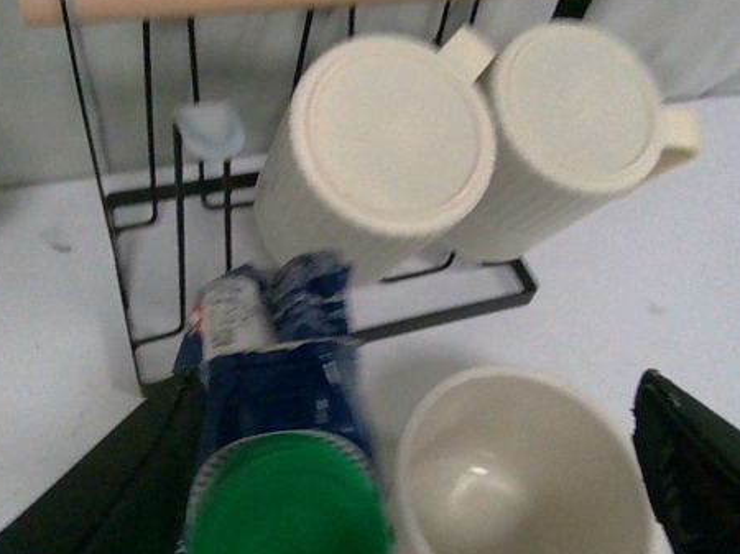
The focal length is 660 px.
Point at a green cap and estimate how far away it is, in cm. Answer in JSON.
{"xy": [288, 530], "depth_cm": 9.5}
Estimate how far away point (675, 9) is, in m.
0.42
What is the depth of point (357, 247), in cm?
23.4
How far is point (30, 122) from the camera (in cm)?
33.7
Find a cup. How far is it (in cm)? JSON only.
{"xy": [522, 515], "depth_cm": 29.9}
